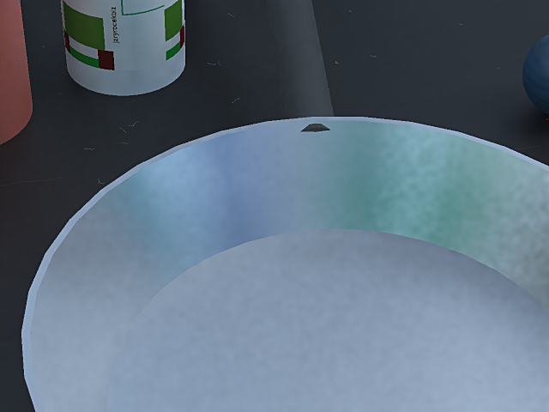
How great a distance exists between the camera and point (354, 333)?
0.493 metres

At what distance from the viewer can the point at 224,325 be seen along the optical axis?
494mm

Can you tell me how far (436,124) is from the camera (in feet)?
2.003

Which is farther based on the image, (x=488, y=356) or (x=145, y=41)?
(x=145, y=41)

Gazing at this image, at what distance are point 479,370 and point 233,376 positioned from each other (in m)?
0.095

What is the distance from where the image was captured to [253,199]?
532mm

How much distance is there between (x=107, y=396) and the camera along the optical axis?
46.4 cm

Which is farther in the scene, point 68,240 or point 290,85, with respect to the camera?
point 290,85

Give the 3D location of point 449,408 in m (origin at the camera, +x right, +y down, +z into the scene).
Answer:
(0.065, 0.076, 0.463)

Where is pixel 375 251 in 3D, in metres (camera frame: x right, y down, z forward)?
(0.043, 0.020, 0.531)

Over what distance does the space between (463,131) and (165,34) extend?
15.4 centimetres

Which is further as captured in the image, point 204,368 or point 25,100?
point 25,100

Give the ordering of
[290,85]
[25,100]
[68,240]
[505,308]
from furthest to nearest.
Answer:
[25,100], [290,85], [505,308], [68,240]

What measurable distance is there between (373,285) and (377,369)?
0.155ft

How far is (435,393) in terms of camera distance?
0.469 m

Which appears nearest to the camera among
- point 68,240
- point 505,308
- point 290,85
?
point 68,240

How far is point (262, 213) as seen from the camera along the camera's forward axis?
1.752 ft

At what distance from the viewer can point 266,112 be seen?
0.615m

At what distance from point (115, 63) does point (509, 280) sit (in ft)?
0.733

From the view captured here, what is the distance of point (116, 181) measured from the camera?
1.632 feet

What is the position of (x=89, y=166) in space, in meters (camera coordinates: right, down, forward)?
(-0.086, -0.018, 0.578)

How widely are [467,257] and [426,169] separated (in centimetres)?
4.2

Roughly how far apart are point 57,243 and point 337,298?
11.7 cm
